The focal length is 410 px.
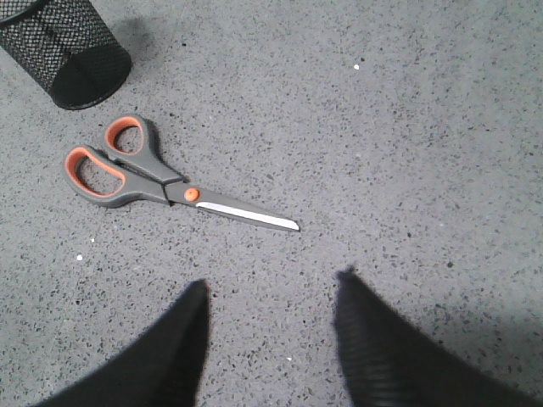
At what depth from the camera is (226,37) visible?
384 mm

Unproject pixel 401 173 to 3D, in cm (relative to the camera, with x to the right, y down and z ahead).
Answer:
(8.2, -1.4, 26.8)

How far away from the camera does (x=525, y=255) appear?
0.737ft

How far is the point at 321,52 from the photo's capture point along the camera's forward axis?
344mm

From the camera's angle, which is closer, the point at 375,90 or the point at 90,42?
the point at 375,90

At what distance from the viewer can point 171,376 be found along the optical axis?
7.4 centimetres

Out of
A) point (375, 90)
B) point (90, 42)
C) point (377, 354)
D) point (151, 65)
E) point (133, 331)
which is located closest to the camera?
point (377, 354)

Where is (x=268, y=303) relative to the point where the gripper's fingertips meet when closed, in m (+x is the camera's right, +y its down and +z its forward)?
(-0.004, 0.032, 0.128)

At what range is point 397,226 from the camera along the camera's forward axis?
25.0 centimetres

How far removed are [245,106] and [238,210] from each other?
0.323ft

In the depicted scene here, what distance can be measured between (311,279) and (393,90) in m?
0.154

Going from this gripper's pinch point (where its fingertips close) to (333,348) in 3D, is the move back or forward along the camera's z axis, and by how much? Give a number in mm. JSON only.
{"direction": "forward", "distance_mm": 107}

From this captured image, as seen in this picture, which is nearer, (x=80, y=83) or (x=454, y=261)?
(x=454, y=261)

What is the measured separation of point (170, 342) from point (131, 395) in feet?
0.056

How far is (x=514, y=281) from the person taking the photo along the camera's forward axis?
0.220 m

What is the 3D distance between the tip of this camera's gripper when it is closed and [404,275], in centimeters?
13.9

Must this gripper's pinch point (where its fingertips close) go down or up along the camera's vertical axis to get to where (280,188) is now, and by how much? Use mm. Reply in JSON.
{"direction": "up", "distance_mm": 36}

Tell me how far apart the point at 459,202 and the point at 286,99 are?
15.0cm

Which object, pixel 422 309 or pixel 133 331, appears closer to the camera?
pixel 422 309

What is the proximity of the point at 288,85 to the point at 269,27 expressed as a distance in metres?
0.079

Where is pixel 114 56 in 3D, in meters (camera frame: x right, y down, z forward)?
(-0.145, -0.125, 0.379)

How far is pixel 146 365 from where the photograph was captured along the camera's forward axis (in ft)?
0.241

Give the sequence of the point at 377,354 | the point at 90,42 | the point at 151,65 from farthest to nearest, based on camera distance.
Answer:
the point at 151,65
the point at 90,42
the point at 377,354

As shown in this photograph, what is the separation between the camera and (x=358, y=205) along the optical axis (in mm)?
264

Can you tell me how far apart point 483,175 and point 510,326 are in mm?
90

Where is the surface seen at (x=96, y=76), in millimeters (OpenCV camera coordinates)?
(-160, -106, 376)

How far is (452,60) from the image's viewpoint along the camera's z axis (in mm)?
306
